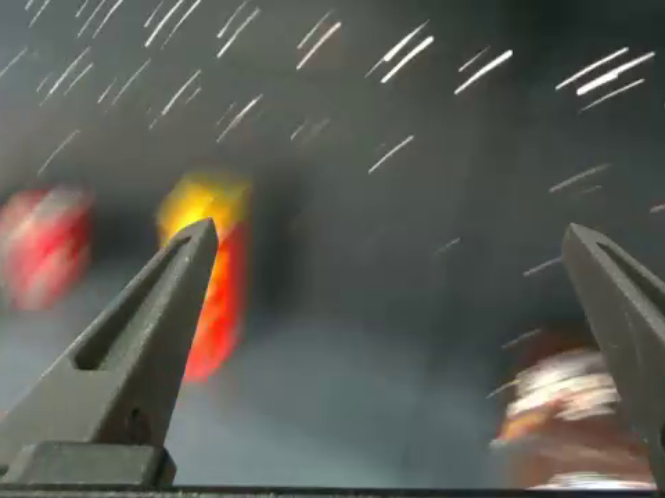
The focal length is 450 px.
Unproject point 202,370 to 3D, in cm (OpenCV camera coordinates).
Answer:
(-14.8, 14.0, 53.4)

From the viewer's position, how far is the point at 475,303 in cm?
53.5

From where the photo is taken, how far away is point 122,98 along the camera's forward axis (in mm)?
624

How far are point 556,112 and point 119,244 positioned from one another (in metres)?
0.623

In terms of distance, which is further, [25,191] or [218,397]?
[25,191]

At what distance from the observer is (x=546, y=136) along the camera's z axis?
0.447 m

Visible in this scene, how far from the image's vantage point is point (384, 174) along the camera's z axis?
0.529 metres

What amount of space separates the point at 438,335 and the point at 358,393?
0.421ft

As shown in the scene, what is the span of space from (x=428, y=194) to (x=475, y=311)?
0.153m

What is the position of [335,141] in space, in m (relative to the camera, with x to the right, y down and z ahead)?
(0.005, -0.127, 0.538)

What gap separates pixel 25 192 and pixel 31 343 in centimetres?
29.9

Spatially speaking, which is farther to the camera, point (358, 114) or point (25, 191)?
point (25, 191)

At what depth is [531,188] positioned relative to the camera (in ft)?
1.544

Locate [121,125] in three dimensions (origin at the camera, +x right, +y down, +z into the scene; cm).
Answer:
(-28.8, -17.0, 63.8)

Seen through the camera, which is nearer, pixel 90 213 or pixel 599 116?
pixel 599 116

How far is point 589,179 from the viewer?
0.445 m

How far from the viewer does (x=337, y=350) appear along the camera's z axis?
57.4cm

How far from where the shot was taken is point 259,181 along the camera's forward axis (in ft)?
1.950

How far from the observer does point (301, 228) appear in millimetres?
597

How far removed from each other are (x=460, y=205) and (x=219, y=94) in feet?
1.066

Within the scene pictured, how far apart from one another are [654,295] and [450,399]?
0.467 m
